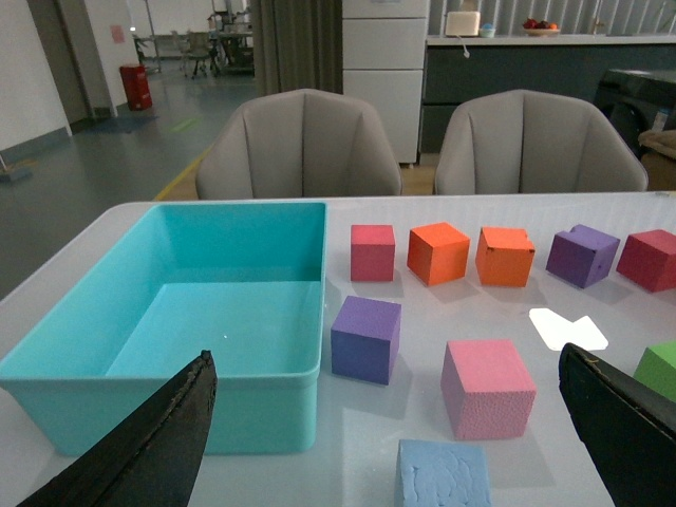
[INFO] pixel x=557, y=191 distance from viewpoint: 104.4 cm
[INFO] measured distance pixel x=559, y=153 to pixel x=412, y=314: 75.1 cm
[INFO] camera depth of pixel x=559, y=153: 103.1 cm
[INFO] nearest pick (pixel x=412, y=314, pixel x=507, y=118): pixel x=412, y=314
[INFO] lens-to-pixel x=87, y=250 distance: 68.6 cm
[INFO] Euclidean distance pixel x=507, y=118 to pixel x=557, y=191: 22.0 cm
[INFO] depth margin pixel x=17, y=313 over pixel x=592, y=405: 45.1 cm
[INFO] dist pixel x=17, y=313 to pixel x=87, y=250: 17.0 cm
